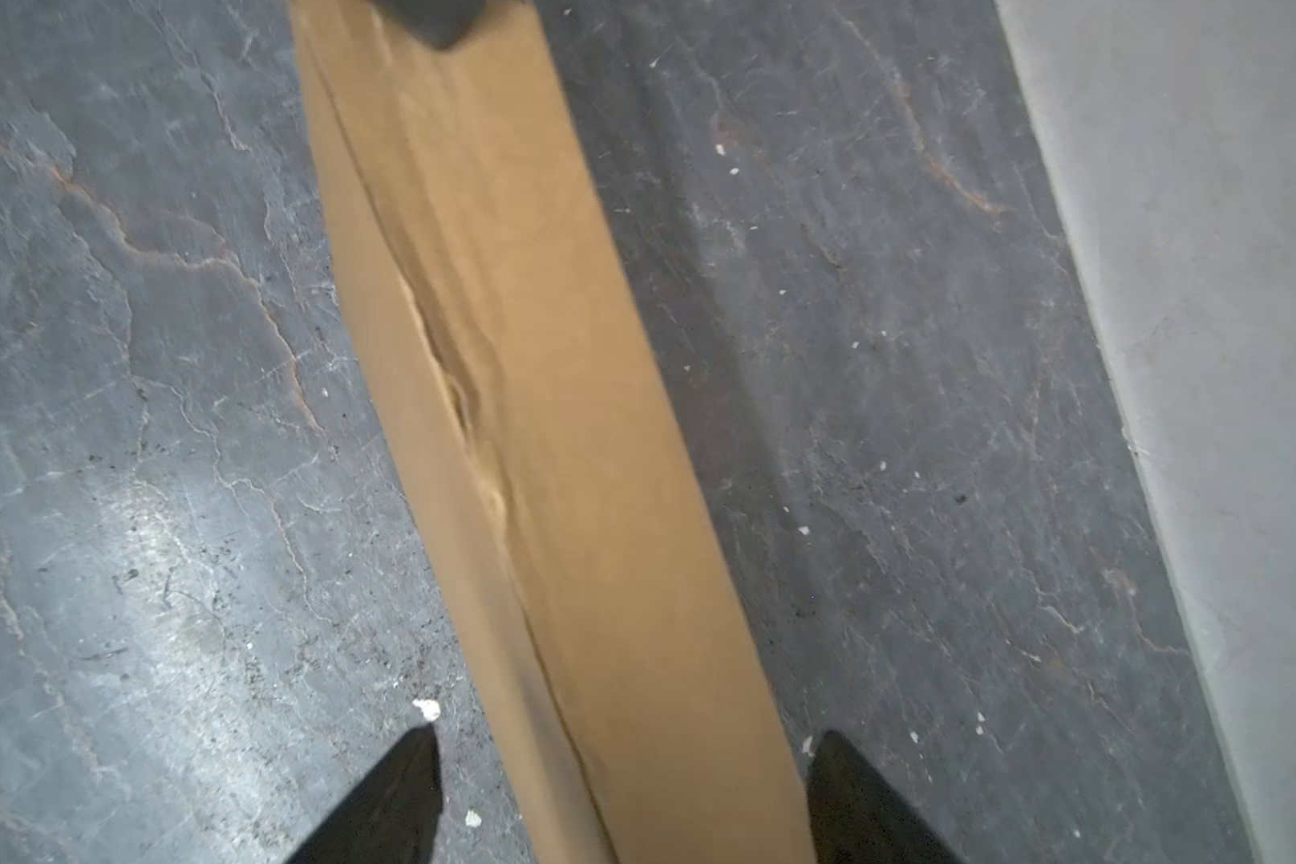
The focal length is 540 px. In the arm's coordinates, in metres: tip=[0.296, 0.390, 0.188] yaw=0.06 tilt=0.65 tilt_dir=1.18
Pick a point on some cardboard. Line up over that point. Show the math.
Cardboard: pixel (488, 306)
Spot straight below the gripper: (608, 741)
Gap right in the image ~ -0.023 m
Gap up in the image ~ 0.077 m
Image right, in the arm's axes = (cos(yaw), sin(yaw)) = (cos(0.06), sin(0.06)) = (0.998, 0.060)
Image up, in the arm's axes = (-sin(yaw), cos(yaw)) = (-0.060, 0.998)
Move = gap right * image right + gap up * image up = -0.023 * (0.998, 0.060) + 0.077 * (-0.060, 0.998) = (-0.028, 0.075) m
New position = tip + move = (0.296, 0.390) + (-0.028, 0.075) = (0.268, 0.465) m
Length of the move = sqrt((-0.028)**2 + 0.075**2) = 0.080 m
Lined up before moving (within 0.02 m)? 0.080 >= 0.02, so no
